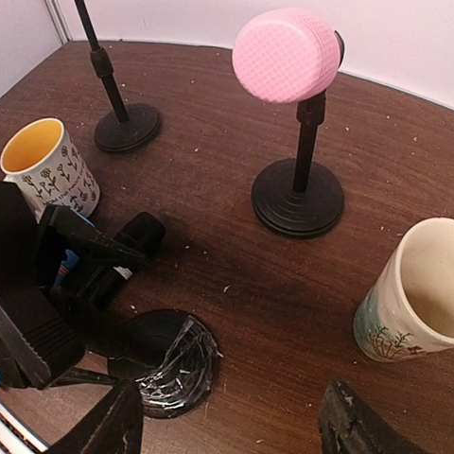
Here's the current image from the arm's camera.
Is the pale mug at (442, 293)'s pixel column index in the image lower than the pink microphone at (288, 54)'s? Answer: No
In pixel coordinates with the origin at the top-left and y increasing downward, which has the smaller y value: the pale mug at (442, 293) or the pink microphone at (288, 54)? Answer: The pink microphone
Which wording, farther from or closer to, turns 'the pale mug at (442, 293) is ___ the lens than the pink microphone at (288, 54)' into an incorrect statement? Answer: Closer to
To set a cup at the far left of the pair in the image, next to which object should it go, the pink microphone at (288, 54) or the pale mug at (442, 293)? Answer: The pink microphone
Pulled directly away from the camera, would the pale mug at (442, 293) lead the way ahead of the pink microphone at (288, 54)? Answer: Yes
